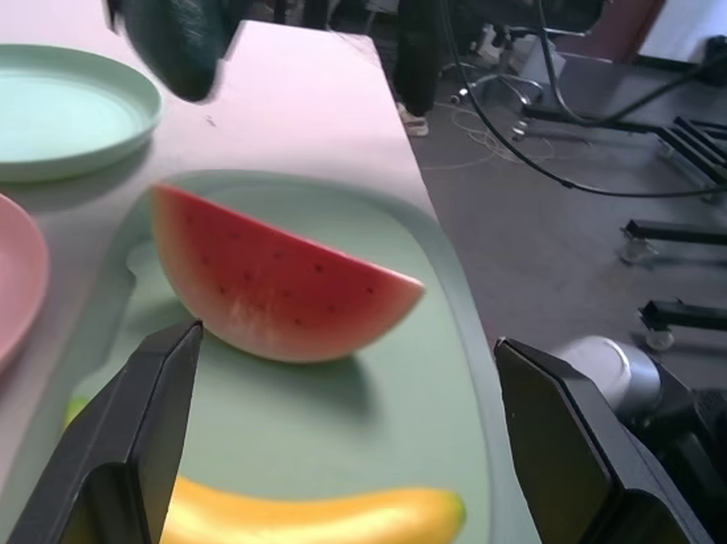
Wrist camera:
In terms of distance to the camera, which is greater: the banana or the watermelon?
watermelon
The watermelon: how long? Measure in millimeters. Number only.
113
